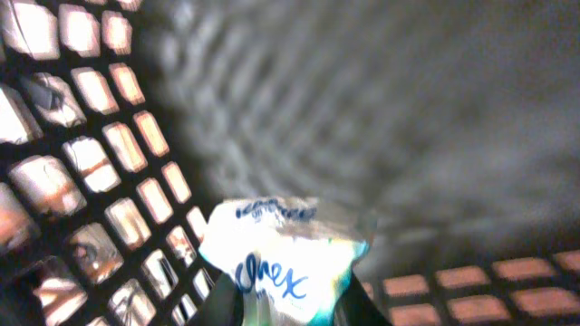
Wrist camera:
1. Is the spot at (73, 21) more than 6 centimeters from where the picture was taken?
Yes.
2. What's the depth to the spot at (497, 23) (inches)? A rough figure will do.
7 inches.
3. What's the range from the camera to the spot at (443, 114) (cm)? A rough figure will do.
19 centimeters.
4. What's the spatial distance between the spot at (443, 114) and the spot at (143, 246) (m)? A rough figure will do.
0.20 meters.
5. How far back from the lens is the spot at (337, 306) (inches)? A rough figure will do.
3 inches.
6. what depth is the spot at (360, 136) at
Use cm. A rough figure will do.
20 centimeters.
